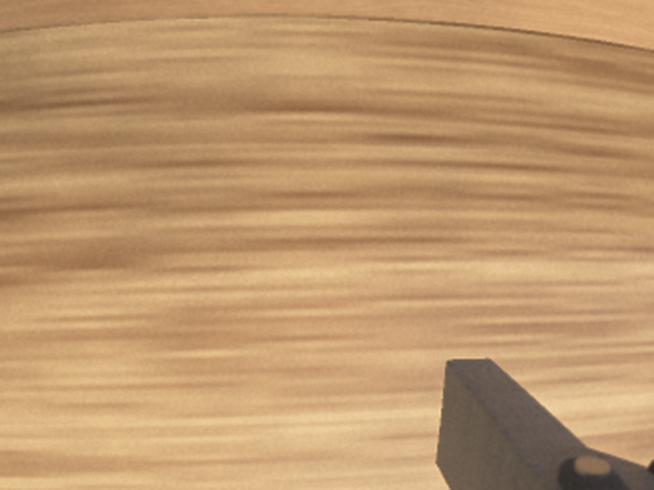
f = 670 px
| depth margin the point at column 556, row 18 over the point at column 75, row 158 (inches) | 30.2 |
| measured distance the point at column 293, row 133 to the point at column 525, row 266 (inches) | 3.4 |
| the point at column 428, row 443 distance to camera (inches) | 8.4 |
| the point at column 293, row 133 depth estimate (inches) | 7.9 |
| distance camera to the point at column 525, row 266 (inches) | 8.5 |
